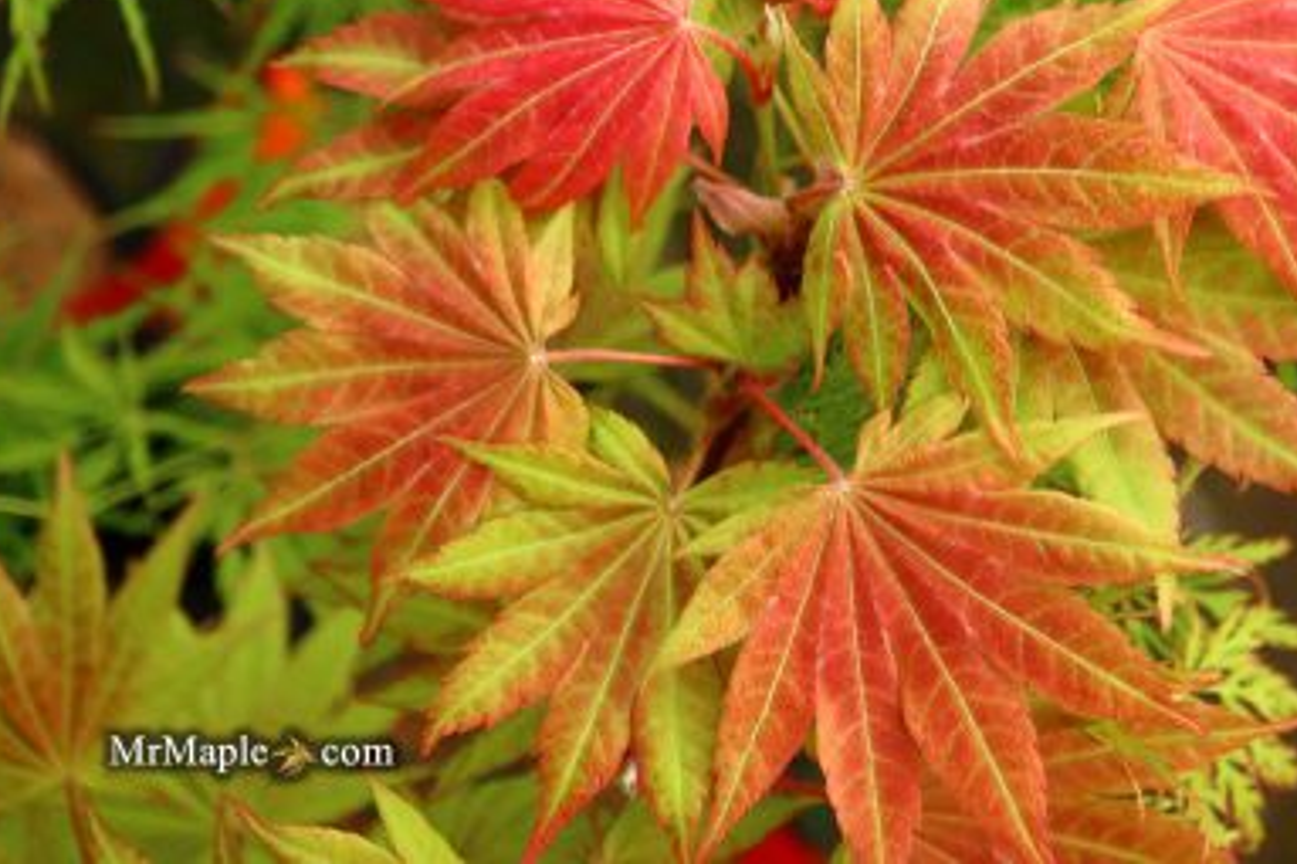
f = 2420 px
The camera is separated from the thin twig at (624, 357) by forty-four centimetres.
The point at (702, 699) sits forty-two centimetres from the camera.
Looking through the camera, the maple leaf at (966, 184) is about forty-one centimetres away.
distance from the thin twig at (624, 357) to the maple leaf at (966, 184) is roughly seven centimetres
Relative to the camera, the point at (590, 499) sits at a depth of forty-two centimetres.
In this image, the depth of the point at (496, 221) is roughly forty-four centimetres.
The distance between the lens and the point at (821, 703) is forty-one centimetres.
